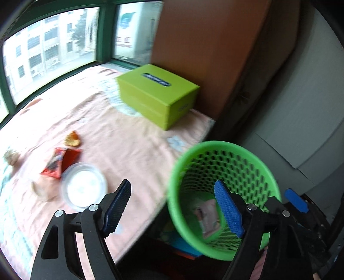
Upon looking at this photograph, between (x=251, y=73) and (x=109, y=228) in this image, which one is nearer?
(x=109, y=228)

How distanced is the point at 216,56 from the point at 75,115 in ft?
1.48

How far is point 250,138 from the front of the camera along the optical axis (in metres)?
0.61

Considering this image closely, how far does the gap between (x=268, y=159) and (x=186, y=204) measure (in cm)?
55.4

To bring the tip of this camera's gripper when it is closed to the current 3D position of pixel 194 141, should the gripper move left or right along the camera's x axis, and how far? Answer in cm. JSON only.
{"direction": "right", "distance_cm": 6.0}

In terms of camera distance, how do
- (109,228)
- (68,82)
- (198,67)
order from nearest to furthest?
(109,228), (198,67), (68,82)

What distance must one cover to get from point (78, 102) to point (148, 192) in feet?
1.28

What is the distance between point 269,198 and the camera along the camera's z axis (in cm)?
12.2

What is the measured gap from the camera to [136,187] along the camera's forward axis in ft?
0.80

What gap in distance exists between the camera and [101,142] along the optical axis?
0.29m

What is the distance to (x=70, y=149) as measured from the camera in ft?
0.76

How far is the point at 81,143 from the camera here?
0.28 meters

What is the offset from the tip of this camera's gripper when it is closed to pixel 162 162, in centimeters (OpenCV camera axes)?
(-1.9, 0.1, 15.8)

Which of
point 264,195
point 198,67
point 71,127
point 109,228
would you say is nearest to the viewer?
point 109,228

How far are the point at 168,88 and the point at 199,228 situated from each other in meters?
0.42

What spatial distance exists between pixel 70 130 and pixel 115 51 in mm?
657

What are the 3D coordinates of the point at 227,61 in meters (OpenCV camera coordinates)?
(0.151, -0.230, 0.279)

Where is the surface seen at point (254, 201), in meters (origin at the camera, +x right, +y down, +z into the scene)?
(0.234, 0.153, 0.295)

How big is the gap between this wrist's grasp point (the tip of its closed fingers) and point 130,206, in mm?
139

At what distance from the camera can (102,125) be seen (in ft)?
1.06

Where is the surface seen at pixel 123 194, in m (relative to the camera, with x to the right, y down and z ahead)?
(-0.038, 0.037, 0.094)

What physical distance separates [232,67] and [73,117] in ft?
1.59

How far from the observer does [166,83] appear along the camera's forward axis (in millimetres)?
330

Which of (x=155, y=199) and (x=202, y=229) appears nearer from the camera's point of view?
(x=155, y=199)

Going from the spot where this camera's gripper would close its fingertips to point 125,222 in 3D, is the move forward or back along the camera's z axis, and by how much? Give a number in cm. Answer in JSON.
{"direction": "forward", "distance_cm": 6.8}

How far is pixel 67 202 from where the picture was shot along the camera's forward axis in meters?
0.17

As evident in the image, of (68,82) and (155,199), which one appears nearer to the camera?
(155,199)
